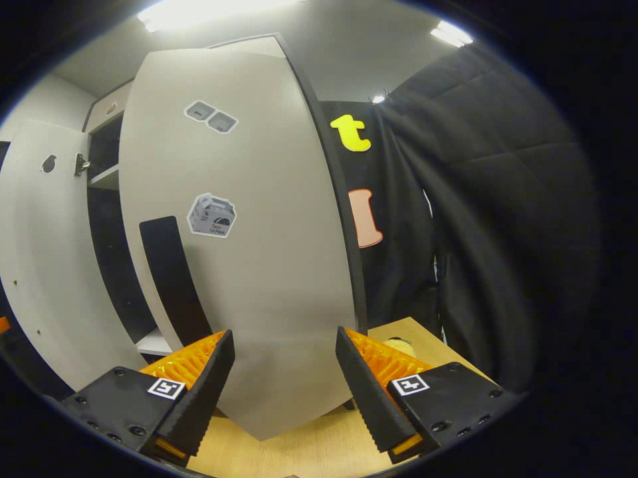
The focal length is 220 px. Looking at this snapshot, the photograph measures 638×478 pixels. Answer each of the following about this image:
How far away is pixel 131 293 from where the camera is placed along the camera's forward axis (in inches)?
13.67

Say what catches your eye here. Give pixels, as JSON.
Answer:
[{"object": "dark handle", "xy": [175, 279]}]

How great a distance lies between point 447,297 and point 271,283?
1.00 m

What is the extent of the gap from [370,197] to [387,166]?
26.2cm

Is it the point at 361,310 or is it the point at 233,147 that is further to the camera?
the point at 361,310

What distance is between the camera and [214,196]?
22.1 centimetres

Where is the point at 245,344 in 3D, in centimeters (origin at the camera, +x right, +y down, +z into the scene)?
(-9.3, 16.2, 23.9)

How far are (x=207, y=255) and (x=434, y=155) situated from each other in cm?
105.7

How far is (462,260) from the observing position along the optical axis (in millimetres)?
821

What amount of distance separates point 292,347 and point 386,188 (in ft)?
3.50

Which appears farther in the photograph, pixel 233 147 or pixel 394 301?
pixel 394 301

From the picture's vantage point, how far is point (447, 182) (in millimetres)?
834

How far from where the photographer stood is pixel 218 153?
219 millimetres

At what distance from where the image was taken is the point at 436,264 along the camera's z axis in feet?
3.30

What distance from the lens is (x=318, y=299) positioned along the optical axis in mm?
267

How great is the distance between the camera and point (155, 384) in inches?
1.89

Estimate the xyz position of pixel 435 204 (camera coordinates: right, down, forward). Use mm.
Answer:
(593, -197, 942)

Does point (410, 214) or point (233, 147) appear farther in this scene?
point (410, 214)
